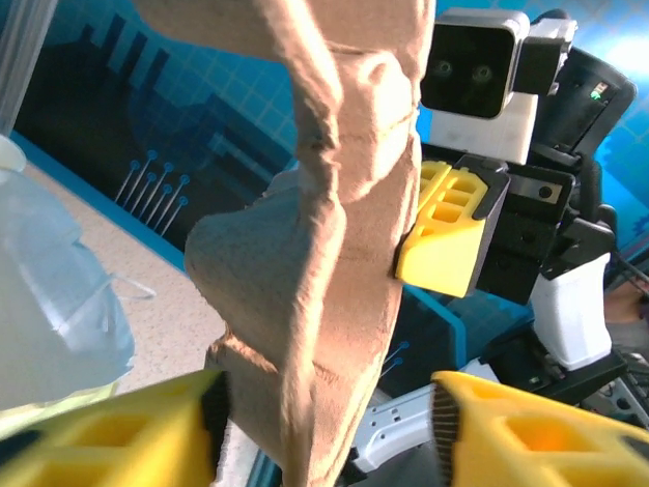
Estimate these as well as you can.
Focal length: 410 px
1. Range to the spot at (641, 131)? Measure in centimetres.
I'd say 60.4 cm.
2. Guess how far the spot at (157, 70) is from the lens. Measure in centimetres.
Around 68.0 cm.
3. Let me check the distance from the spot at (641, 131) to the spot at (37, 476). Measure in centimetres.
The distance is about 78.1 cm.
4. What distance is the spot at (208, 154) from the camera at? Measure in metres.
Its depth is about 0.724 m.
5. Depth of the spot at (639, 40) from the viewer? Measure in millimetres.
I'd say 562 mm.
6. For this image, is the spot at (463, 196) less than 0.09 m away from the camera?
No.
